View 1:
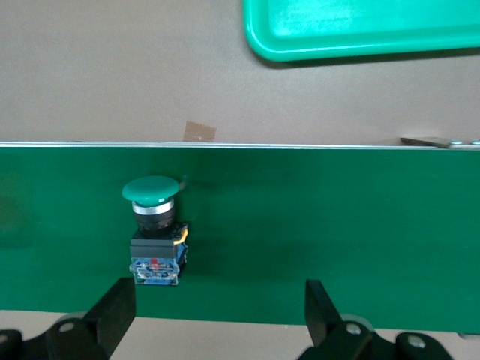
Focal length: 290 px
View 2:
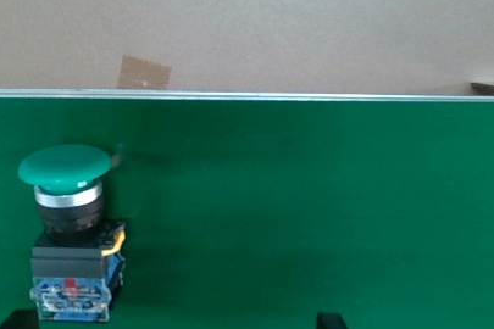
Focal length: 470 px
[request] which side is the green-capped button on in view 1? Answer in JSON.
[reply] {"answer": "left"}
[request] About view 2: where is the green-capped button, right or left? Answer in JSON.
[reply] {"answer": "left"}
